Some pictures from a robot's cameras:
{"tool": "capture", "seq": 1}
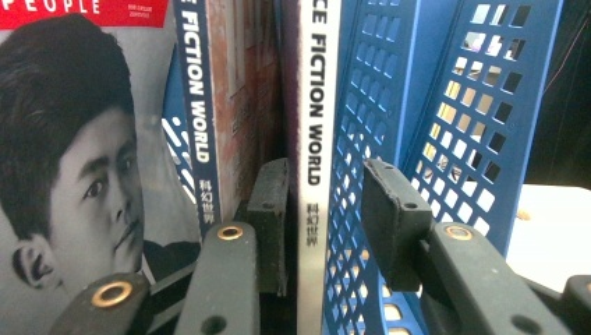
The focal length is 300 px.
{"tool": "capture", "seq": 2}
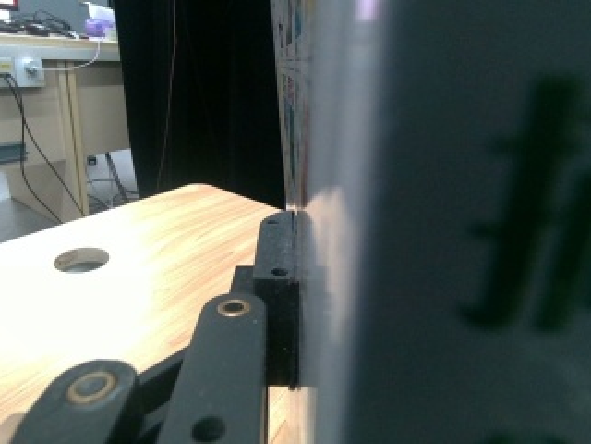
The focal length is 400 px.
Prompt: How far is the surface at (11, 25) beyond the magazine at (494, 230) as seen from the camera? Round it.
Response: 134 centimeters.

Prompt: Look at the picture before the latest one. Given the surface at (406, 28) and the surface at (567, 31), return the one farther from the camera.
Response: The surface at (567, 31).

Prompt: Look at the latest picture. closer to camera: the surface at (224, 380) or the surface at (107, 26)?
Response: The surface at (224, 380).

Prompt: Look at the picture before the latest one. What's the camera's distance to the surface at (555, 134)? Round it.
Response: 135 centimeters.

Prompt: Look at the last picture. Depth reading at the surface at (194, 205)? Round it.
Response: 54 centimeters.

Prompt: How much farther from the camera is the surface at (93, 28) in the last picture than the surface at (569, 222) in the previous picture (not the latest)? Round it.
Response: 134 centimeters.

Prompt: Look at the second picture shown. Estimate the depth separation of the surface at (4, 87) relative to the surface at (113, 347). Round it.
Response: 92 centimeters.

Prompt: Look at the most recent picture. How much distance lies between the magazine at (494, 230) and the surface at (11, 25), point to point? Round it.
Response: 182 centimeters.

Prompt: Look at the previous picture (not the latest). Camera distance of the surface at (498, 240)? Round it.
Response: 19 centimeters.

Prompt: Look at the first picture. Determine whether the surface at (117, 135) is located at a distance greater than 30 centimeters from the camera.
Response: No.

